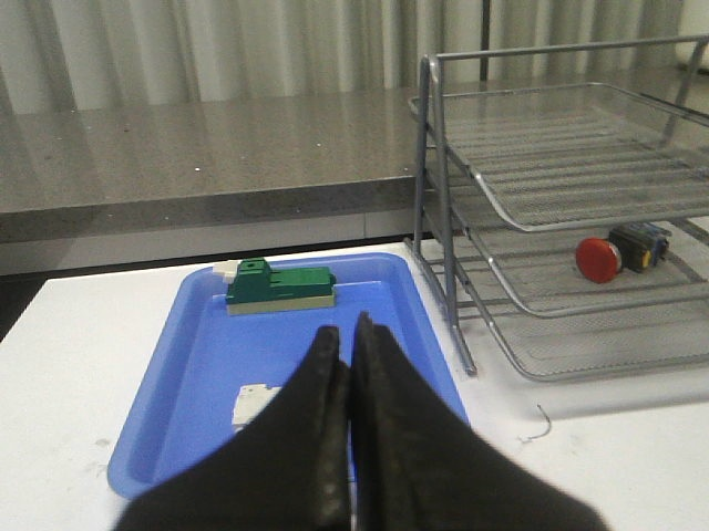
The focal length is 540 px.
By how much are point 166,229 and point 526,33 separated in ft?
3.21

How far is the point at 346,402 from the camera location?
0.10 meters

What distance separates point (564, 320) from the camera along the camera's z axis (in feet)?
1.82

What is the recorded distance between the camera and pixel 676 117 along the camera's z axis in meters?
0.57

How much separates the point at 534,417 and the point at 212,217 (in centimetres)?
45.5

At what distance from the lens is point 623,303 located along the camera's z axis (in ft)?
1.36

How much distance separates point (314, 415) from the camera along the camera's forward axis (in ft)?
0.27

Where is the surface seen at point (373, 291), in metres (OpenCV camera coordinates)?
(0.022, 0.059, 0.631)

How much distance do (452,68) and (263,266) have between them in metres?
0.91

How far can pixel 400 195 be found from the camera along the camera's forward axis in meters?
0.72

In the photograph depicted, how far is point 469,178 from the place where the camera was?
0.46 m

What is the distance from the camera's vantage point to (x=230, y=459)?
0.226 ft

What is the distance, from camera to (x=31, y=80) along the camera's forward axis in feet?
3.92

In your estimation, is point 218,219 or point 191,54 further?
point 191,54

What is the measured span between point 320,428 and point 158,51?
128.3 centimetres

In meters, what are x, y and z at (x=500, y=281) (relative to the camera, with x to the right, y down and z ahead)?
(0.112, 0.032, 0.422)

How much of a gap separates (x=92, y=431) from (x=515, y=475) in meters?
0.48

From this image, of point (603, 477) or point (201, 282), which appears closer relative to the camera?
point (603, 477)

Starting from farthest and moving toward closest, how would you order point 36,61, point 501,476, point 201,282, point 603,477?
point 36,61 > point 201,282 > point 603,477 > point 501,476

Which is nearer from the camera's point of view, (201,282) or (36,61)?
(201,282)

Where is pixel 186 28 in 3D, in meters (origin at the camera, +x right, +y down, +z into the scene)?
(-0.365, -0.461, 1.184)

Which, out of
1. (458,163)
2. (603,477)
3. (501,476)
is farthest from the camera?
(458,163)

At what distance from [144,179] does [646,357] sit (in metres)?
0.64
